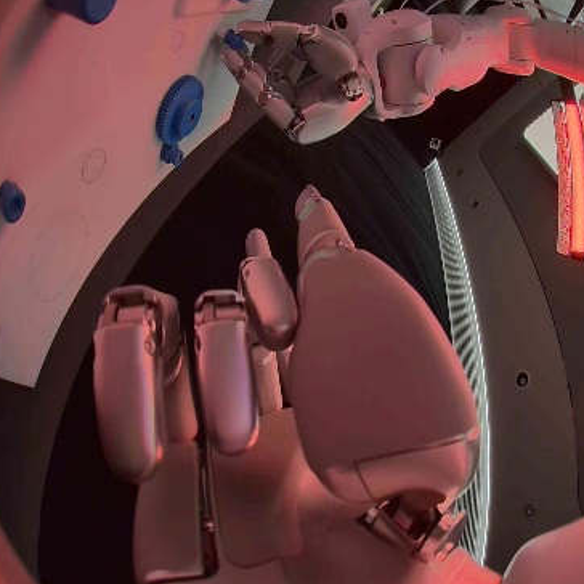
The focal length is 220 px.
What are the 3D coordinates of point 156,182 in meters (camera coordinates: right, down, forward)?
(-0.162, -0.100, 0.216)

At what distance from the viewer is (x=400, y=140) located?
7.457ft

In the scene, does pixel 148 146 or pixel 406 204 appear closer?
pixel 148 146

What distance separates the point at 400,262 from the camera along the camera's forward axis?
4.223 feet

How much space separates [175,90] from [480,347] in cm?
205.1

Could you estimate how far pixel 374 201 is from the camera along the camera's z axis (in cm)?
130.9

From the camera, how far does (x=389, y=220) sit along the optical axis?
1.36 m

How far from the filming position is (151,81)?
4.67 inches

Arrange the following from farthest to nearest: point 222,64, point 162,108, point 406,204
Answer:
point 406,204
point 222,64
point 162,108

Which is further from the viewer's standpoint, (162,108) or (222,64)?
(222,64)

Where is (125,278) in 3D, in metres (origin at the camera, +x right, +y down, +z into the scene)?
(-0.240, -0.013, 0.263)

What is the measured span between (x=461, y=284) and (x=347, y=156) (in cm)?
143.1

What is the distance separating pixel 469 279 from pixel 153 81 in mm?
2261

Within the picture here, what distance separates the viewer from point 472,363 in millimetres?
1303

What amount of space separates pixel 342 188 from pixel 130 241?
3.536ft

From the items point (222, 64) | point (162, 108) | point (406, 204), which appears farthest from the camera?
point (406, 204)

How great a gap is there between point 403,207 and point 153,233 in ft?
5.94

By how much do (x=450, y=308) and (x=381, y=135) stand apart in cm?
153.6

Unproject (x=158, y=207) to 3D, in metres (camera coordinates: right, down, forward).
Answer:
(-0.200, -0.096, 0.279)

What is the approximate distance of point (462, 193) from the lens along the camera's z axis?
184.6cm

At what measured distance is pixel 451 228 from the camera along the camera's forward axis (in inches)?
74.67

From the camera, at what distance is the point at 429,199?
223.7 centimetres
